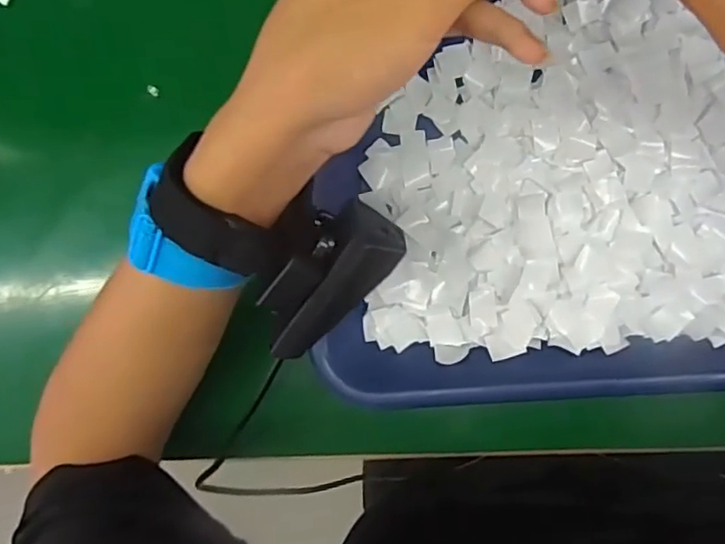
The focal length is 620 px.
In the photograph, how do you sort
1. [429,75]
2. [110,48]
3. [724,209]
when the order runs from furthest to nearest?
[110,48], [429,75], [724,209]

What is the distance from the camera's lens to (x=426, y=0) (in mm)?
193

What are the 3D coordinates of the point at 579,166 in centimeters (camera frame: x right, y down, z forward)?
(12.1, -5.8, 32.7)

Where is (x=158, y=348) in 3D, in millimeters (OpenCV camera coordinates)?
(-94, 34, 313)

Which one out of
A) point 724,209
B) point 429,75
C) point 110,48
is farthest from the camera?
point 110,48

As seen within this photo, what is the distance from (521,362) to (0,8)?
0.41 metres

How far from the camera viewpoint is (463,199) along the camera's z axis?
34.7 centimetres

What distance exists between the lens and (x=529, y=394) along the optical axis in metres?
0.33

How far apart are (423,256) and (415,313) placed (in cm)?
3.3

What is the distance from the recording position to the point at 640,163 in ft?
1.04

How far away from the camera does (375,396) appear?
34.1 cm

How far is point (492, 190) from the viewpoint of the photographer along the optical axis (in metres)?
0.34

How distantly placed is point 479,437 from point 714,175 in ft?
0.68

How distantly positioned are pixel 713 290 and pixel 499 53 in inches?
7.01

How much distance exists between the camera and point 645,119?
1.027ft

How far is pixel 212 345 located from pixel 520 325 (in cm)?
16.3

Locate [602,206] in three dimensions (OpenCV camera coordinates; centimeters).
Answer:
(13.4, -3.6, 32.7)

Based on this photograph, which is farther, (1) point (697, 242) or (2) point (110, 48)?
(2) point (110, 48)

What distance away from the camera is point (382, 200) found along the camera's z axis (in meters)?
0.36

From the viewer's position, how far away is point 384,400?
341 millimetres

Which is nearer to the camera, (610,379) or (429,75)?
(610,379)

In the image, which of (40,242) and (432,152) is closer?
(432,152)

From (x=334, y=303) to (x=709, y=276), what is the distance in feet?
0.68
